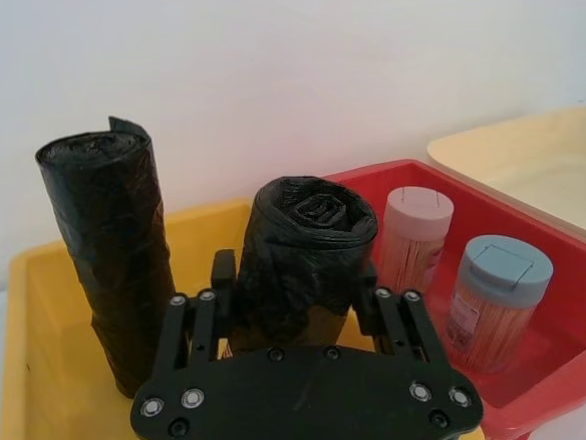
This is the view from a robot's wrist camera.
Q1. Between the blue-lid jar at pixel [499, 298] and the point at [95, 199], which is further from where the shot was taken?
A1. That's the blue-lid jar at pixel [499, 298].

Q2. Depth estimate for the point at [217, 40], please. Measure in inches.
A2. 13.5 in from the camera.

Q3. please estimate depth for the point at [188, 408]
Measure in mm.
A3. It's 96 mm away.

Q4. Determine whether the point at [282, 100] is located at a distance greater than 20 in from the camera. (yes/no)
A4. no

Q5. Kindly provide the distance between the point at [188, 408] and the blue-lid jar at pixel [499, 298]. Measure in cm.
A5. My estimate is 20.2 cm.

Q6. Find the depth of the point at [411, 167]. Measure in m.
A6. Estimated at 0.400 m.

